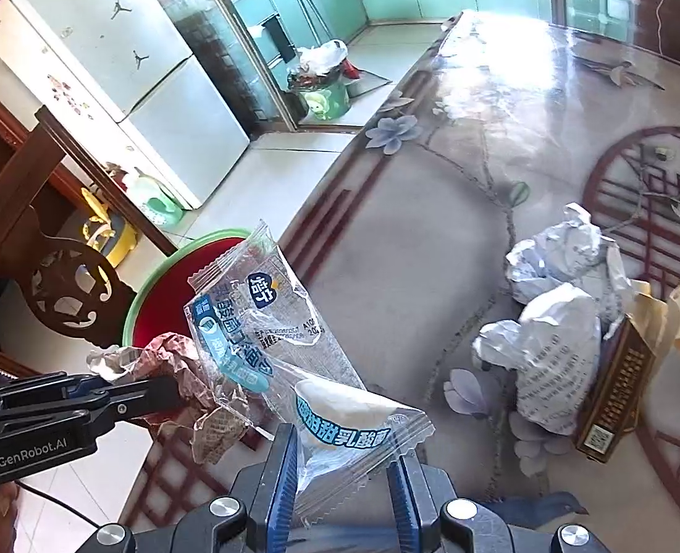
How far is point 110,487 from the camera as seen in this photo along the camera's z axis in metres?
1.08

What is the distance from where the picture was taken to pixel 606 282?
177 millimetres

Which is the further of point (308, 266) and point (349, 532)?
point (308, 266)

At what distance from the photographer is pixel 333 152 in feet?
5.32

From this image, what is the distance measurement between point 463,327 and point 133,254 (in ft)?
6.20

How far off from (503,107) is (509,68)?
3.96 inches

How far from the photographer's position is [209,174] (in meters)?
1.70

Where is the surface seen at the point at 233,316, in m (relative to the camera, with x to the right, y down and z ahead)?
(-0.042, 0.015, 0.144)

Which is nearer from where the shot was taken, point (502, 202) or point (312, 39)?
point (502, 202)

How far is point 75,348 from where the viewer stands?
157.2cm

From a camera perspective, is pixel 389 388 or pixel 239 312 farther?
pixel 389 388

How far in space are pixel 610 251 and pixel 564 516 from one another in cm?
15.5

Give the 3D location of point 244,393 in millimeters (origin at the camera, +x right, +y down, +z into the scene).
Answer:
(-35, 42, 132)

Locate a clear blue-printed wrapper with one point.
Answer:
(299, 377)

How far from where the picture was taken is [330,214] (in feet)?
1.10

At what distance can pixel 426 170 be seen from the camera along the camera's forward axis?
0.33 meters

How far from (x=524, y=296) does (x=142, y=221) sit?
0.62m

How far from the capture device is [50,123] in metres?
0.45
